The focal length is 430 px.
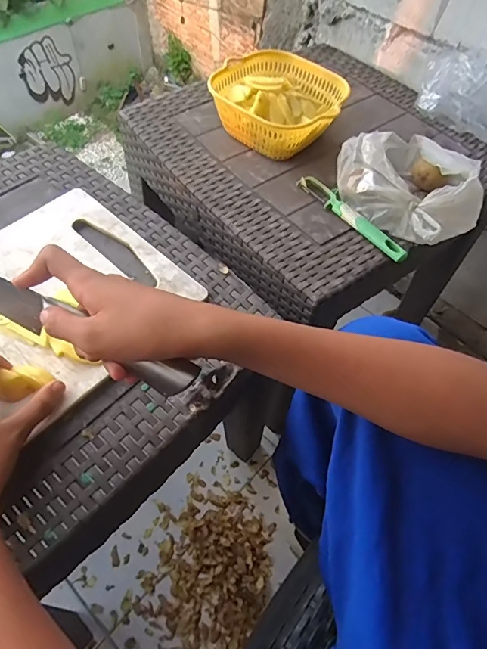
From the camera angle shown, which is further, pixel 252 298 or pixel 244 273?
pixel 244 273

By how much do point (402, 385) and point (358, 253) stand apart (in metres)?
0.258

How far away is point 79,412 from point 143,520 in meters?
0.453

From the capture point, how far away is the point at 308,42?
0.867 metres

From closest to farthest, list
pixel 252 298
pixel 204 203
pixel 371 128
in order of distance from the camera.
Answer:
pixel 252 298 < pixel 204 203 < pixel 371 128

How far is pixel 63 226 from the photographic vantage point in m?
0.507

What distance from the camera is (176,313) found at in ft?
0.960

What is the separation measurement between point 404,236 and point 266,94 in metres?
0.263

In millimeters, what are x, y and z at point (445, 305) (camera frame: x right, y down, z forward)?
(467, -45, 1002)

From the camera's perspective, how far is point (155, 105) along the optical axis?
0.670 meters

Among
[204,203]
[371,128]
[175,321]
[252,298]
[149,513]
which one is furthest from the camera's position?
[149,513]

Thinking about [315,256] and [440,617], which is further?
[315,256]

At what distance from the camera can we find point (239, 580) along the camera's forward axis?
712 millimetres

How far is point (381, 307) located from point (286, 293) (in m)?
0.633

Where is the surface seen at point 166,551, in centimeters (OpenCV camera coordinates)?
(-13.1, 38.8, 73.8)

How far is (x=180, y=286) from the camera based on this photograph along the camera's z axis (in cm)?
46.6

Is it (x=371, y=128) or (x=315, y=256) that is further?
(x=371, y=128)

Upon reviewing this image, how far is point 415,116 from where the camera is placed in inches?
27.49

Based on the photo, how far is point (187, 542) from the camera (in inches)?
29.33

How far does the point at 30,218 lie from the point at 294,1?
2.270 feet

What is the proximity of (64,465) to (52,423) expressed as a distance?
38 millimetres

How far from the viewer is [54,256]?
316mm

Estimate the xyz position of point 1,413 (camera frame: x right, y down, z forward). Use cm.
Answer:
(-21.4, 7.9, 38.2)
